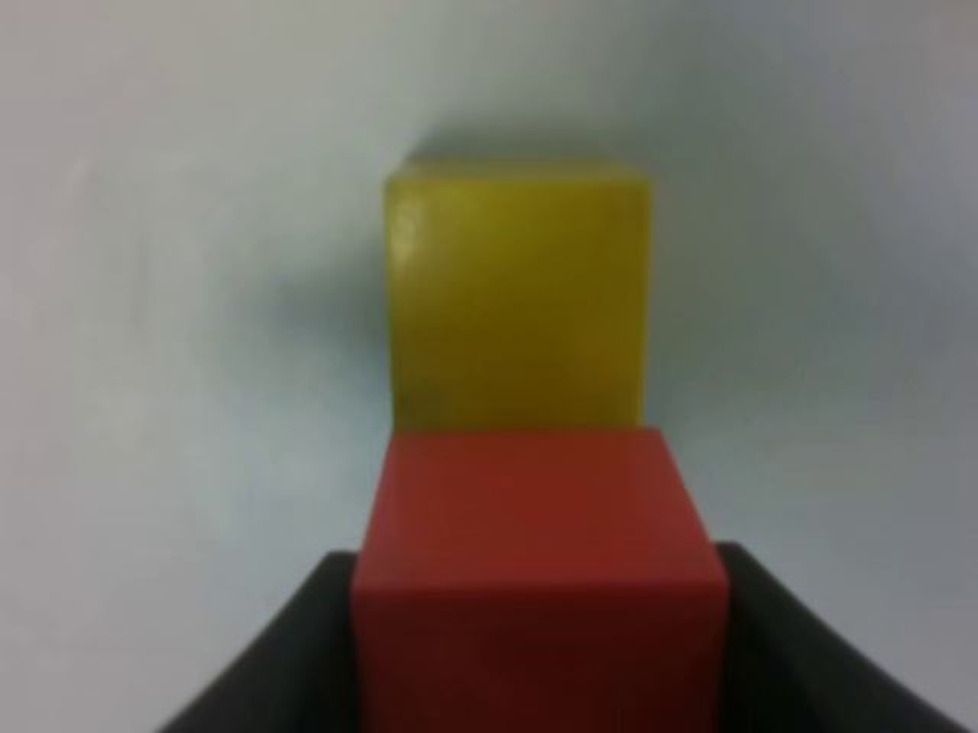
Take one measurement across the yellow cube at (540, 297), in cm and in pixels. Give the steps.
True span ~ 4.0 cm
Endpoints: (388, 297), (648, 297)
Span in the image = 648 - 388 = 260 px
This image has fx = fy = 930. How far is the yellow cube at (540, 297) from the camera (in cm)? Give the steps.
Distance from the camera = focal length * true span / span in the image = 930 * 4.0 / 260 = 14.3 cm
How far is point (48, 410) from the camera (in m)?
0.188
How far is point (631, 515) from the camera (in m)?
0.130
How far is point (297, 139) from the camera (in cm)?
17.5
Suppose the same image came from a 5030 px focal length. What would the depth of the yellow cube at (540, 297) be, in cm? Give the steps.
Distance from the camera = focal length * true span / span in the image = 5030 * 4.0 / 260 = 77.4 cm
